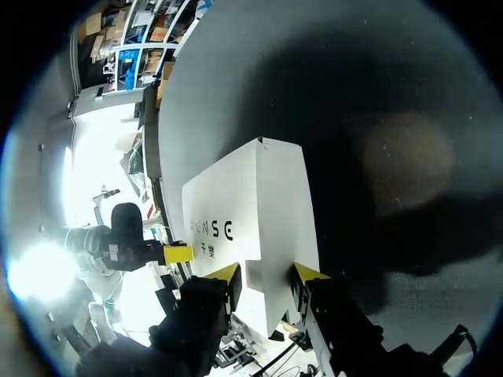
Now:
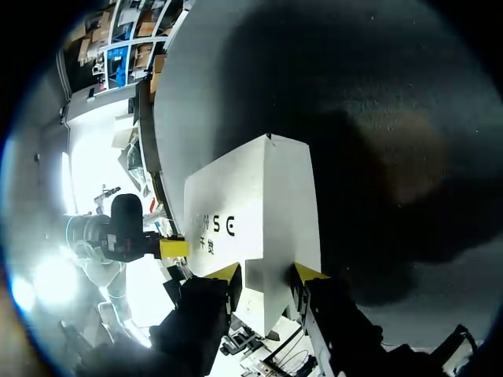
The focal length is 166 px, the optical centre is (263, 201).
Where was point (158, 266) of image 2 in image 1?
[152, 274]
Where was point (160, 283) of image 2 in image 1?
[153, 291]
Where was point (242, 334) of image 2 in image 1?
[233, 348]
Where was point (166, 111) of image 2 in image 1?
[171, 117]
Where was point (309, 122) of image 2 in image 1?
[307, 128]
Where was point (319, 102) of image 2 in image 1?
[318, 109]
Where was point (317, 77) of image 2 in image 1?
[316, 85]
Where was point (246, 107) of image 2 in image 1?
[248, 115]
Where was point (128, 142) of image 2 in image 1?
[131, 146]
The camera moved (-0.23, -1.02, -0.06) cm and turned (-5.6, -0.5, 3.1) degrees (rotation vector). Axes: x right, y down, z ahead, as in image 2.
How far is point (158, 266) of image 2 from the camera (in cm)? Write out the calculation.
In image 1: (152, 274)
Lens distortion: too large to triangulate
Depth ≈ 256.7 cm
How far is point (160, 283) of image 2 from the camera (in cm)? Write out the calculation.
In image 1: (153, 291)
Lens distortion: too large to triangulate
Depth ≈ 250.2 cm
